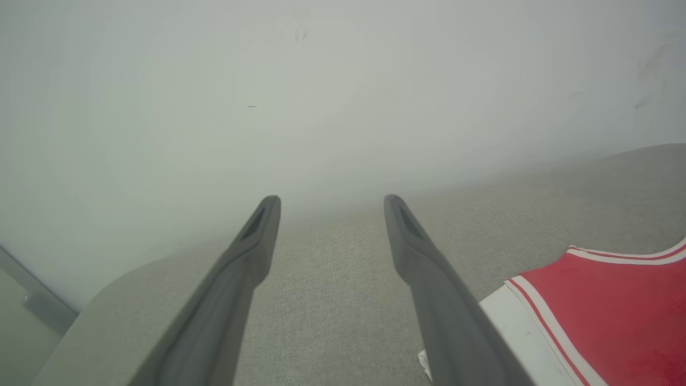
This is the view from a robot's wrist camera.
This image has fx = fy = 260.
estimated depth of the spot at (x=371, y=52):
17 in
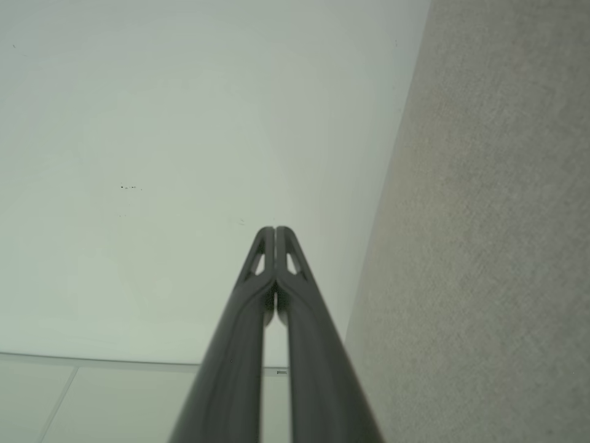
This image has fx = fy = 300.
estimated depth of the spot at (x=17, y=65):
16 in
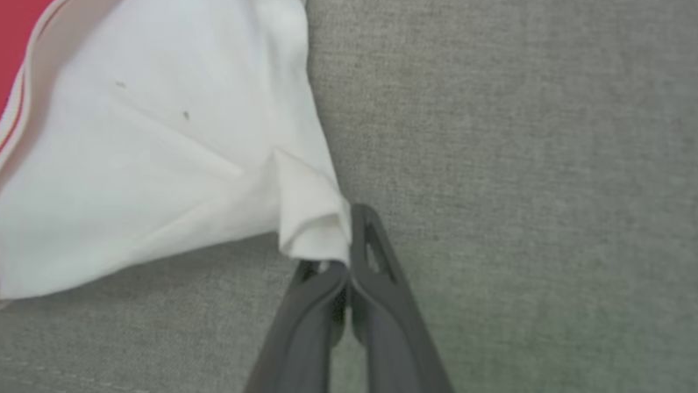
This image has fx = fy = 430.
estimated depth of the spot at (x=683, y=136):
5 in
